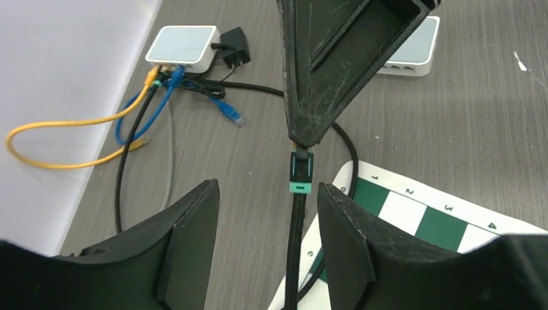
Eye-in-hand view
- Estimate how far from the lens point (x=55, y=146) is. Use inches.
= 19.1
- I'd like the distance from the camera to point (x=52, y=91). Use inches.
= 18.9
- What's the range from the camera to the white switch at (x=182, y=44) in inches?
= 19.5
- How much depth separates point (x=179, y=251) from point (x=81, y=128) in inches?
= 17.1
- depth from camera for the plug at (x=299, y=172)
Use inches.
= 6.6
